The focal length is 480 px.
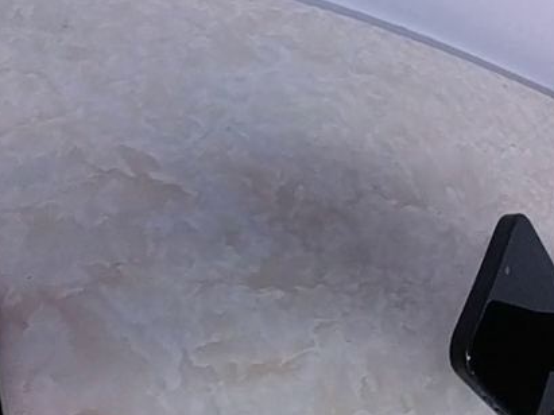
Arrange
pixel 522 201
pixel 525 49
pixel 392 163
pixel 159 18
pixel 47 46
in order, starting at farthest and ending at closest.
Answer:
pixel 525 49 → pixel 522 201 → pixel 392 163 → pixel 159 18 → pixel 47 46

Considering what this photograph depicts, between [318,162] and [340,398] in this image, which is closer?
[340,398]

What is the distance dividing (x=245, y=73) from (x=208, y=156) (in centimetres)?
8.8

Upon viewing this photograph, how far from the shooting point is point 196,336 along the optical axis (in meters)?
0.241

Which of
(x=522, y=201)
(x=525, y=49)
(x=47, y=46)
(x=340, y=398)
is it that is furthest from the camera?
(x=525, y=49)

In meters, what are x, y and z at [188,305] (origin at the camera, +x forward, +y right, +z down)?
(0.247, -0.048, 0.051)

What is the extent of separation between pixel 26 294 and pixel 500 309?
213mm

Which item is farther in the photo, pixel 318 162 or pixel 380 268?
pixel 318 162

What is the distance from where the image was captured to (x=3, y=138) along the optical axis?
240 millimetres

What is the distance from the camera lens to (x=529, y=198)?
45.6cm

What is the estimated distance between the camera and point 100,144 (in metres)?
0.268

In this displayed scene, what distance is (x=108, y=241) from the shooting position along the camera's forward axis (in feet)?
0.799

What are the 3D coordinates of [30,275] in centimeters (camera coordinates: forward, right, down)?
(21.6, -12.4, 3.3)

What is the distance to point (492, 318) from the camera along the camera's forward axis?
15.4cm

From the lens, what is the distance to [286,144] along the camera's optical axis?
13.10 inches

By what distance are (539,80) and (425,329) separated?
55.9 cm

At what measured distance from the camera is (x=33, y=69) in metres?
0.268

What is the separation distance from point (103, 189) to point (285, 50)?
203 millimetres

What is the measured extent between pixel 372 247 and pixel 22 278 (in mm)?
223

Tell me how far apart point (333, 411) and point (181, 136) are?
189 mm

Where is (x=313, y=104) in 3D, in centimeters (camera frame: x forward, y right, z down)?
(36.6, 2.8, -8.1)

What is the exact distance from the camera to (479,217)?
0.398 m

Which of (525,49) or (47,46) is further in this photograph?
(525,49)
